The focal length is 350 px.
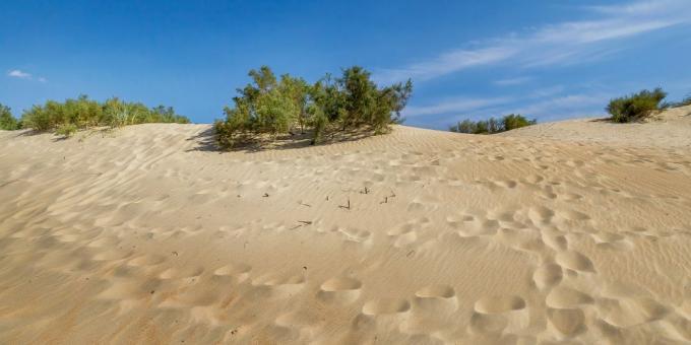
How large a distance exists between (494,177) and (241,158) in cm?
449

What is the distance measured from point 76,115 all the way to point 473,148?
1011cm

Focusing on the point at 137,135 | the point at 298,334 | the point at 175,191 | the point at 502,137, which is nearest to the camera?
the point at 298,334

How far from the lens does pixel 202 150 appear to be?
7.36m

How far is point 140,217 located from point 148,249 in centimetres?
104

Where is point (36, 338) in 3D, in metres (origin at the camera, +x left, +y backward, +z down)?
(1.94, -2.17, 1.04)

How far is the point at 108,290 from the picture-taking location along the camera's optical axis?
2.64 metres

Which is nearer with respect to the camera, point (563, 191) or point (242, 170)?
point (563, 191)

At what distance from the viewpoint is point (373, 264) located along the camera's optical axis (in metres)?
2.73

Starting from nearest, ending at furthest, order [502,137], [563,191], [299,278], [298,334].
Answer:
[298,334] < [299,278] < [563,191] < [502,137]

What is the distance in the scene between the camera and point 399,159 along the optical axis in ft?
18.9

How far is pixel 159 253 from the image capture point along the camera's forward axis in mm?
3250

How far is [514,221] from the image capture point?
3211mm

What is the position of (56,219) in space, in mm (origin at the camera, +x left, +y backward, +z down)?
(3640, -4359, 595)

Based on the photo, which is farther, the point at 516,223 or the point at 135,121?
the point at 135,121

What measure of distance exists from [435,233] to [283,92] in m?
6.77

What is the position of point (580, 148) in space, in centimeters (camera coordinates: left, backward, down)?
(-411, -605, -42)

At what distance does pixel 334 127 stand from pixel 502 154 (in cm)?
378

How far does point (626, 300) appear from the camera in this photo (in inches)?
81.2

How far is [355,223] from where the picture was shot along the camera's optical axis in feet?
11.6

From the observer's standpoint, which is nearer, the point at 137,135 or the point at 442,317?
the point at 442,317

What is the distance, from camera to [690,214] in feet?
10.2

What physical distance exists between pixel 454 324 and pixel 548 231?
1.49 metres
